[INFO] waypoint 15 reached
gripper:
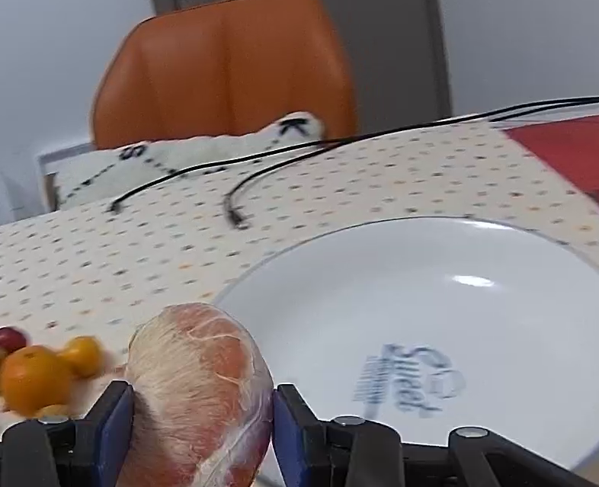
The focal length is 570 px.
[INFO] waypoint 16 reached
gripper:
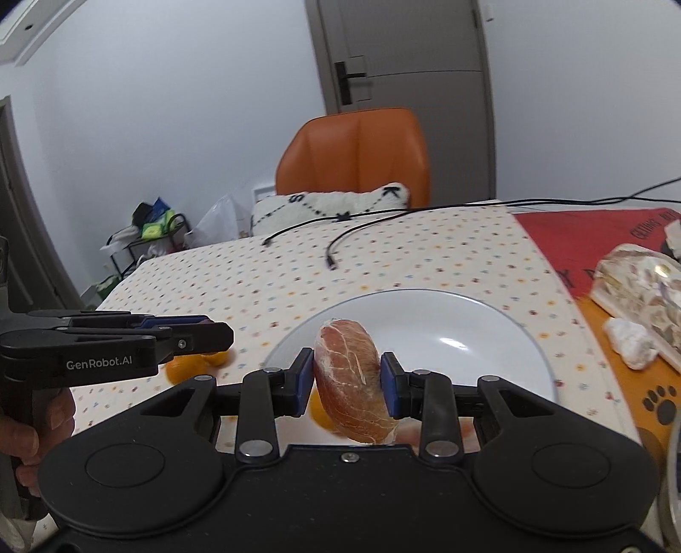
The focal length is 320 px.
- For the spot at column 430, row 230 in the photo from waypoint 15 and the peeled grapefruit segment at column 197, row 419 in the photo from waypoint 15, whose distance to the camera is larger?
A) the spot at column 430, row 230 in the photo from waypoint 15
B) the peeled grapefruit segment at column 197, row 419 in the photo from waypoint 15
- A
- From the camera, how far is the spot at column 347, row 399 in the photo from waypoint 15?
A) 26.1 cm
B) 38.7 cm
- A
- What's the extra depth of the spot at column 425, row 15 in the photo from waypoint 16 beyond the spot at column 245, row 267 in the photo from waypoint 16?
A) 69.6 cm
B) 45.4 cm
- A
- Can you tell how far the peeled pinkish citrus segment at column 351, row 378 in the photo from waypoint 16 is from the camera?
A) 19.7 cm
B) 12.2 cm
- B
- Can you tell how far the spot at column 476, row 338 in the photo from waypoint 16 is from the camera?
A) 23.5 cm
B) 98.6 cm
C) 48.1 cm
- A
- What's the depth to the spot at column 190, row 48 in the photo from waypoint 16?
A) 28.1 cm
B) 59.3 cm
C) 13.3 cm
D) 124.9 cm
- D
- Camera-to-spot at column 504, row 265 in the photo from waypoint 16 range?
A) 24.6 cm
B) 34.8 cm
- B
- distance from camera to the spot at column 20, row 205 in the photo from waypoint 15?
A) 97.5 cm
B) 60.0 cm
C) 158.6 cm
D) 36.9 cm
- C
